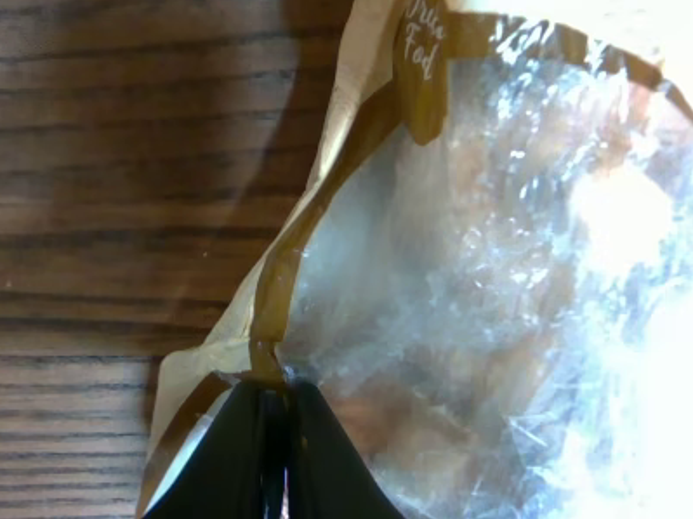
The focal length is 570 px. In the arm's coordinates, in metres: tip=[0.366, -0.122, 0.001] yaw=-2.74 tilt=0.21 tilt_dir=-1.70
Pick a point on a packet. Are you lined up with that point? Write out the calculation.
Packet: pixel (502, 276)
Where the gripper would land: (268, 380)
Offset right in the image ≈ 0.040 m
Offset up in the image ≈ 0.022 m
Image right, in the arm's axes = (cos(yaw), sin(yaw)) = (cos(-2.74), sin(-2.74)) = (-0.920, -0.391)
Image up, in the arm's axes = (-sin(yaw), cos(yaw)) = (0.391, -0.920)
Move = offset right × image right + offset up × image up = 0.040 × (-0.920, -0.391) + 0.022 × (0.391, -0.920) = (-0.028, -0.036) m
Target = tip + move = (0.366, -0.122) + (-0.028, -0.036) = (0.338, -0.158) m
Length of the move = √((-0.028)² + (-0.036)²) = 0.046 m
Lined up (within 0.02 m)? 0.046 ≥ 0.02, so no
